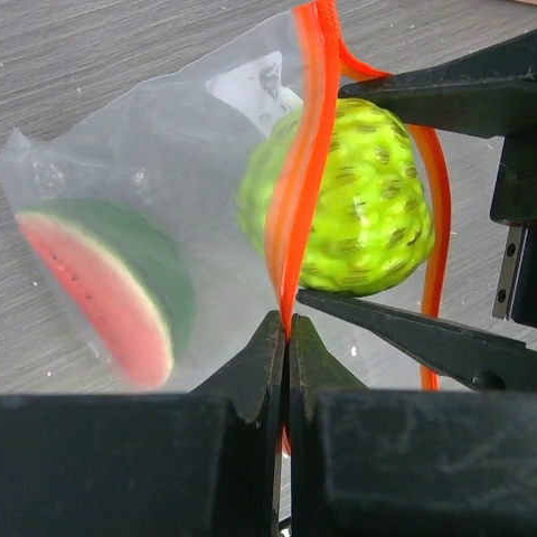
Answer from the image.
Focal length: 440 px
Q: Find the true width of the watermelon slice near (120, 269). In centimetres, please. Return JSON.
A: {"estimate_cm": 8.9}
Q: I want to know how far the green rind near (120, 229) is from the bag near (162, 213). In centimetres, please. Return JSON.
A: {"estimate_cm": 3.6}
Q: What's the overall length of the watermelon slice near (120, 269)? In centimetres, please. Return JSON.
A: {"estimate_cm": 15.1}
